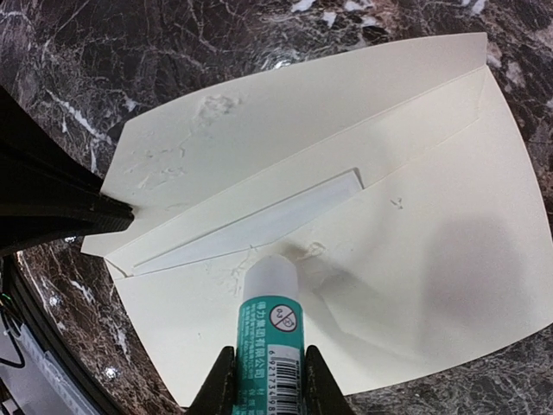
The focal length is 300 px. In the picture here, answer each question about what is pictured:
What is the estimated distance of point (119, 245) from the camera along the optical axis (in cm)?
14.9

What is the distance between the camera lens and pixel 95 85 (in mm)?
151

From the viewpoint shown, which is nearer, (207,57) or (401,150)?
(401,150)

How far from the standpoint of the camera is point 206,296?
0.137 m

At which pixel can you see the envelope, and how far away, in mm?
(415, 234), 101 mm

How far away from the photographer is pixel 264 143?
10.3 cm

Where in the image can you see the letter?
(260,226)

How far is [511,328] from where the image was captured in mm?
89

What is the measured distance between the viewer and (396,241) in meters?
0.104

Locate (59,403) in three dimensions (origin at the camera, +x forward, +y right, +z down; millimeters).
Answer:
(252, -265, 247)

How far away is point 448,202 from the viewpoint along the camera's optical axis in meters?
0.095

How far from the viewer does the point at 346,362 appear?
0.384ft

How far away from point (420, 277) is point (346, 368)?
0.054 meters

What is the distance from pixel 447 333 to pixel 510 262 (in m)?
0.039

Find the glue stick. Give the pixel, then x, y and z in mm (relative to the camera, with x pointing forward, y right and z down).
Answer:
[274,332], at (85, 2, 38)

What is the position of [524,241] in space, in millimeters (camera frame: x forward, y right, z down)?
(85, 100, 13)

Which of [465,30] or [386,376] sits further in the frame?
[386,376]

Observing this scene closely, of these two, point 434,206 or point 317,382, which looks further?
point 434,206

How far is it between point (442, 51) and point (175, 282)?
15.8cm

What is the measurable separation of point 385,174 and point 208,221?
0.077 meters
